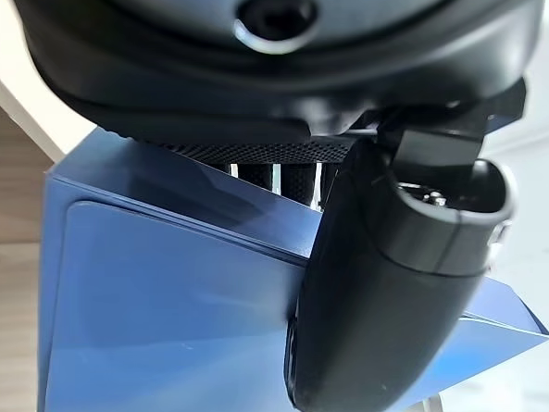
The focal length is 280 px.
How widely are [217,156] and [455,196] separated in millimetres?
70

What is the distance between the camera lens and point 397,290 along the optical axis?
2.61 inches

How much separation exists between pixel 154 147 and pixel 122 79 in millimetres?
46

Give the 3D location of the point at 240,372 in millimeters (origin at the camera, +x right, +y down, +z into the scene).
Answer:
(-16, 81, 135)

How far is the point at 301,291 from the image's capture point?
0.099m

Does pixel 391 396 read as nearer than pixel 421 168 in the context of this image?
No

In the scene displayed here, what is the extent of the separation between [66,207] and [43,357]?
8.7 centimetres

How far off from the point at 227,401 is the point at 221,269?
4.04 inches

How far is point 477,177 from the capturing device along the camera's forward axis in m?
0.069

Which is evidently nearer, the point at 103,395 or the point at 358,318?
the point at 358,318

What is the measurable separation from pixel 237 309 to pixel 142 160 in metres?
0.068

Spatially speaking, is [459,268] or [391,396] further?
[391,396]

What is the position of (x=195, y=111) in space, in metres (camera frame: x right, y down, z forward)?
(-0.017, -0.021, 0.062)

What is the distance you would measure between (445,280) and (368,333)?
0.025 metres

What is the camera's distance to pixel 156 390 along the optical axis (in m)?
0.148

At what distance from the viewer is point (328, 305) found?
81mm

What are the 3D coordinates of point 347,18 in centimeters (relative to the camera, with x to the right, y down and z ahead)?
(1.2, -3.1, 4.7)

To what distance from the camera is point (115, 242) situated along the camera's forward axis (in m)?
0.092

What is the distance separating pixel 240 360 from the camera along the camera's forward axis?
5.12 inches

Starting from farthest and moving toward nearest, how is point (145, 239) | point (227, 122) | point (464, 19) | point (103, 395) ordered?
point (103, 395), point (145, 239), point (227, 122), point (464, 19)

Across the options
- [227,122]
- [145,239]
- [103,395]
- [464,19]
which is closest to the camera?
[464,19]

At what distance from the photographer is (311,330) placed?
0.088m

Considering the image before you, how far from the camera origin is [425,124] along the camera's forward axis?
0.060m
